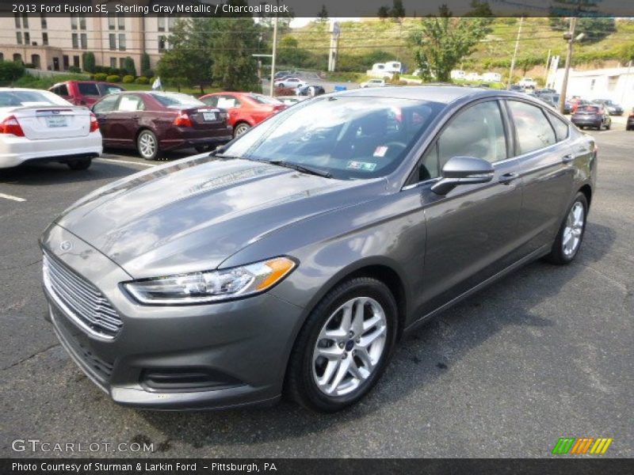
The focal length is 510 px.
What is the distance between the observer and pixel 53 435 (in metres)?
2.37

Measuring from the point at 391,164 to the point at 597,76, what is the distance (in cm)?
7092

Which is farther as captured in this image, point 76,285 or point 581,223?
point 581,223

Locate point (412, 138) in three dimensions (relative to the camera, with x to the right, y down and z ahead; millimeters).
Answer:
(565, -583, 3012)

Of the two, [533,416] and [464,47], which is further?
[464,47]

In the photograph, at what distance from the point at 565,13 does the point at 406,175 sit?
41.5 metres

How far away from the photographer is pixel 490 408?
8.82 feet

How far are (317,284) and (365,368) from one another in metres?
0.70

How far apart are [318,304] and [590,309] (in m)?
2.68

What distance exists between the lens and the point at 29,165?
28.1 feet

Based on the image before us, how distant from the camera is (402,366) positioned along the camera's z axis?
3033 mm

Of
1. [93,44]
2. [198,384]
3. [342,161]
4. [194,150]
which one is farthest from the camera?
[93,44]

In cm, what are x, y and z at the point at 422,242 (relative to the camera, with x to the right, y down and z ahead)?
(57, 3, 277)

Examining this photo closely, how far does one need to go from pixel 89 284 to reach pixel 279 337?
34.0 inches

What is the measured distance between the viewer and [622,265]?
497cm

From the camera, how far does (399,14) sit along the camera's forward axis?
69.6 meters

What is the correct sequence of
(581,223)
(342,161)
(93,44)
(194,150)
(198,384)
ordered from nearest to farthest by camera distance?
1. (198,384)
2. (342,161)
3. (581,223)
4. (194,150)
5. (93,44)

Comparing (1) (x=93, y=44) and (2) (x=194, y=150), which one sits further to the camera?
(1) (x=93, y=44)

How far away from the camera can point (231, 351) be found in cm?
210

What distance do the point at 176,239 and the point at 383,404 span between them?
4.52 ft

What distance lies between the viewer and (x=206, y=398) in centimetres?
213

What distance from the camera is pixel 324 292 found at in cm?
226

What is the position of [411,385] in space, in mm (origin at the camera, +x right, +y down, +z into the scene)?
(530, 831, 2848)
